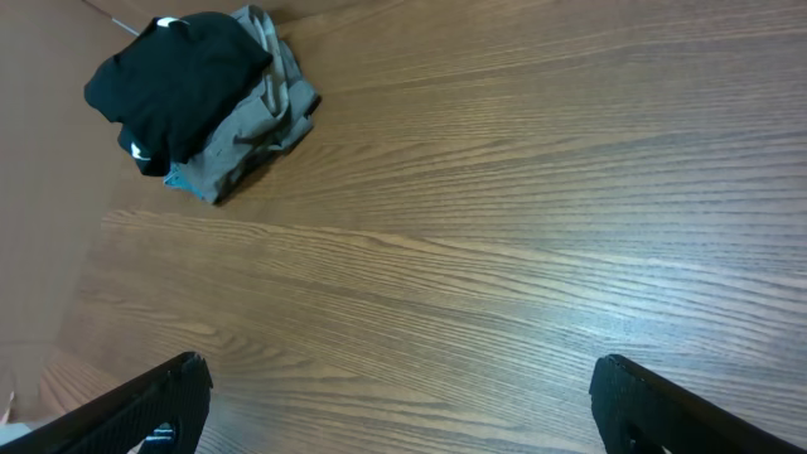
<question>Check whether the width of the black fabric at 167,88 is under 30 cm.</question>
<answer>yes</answer>
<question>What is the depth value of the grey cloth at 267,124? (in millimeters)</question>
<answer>560 mm</answer>
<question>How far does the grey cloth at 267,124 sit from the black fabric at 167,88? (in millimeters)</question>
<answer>138 mm</answer>
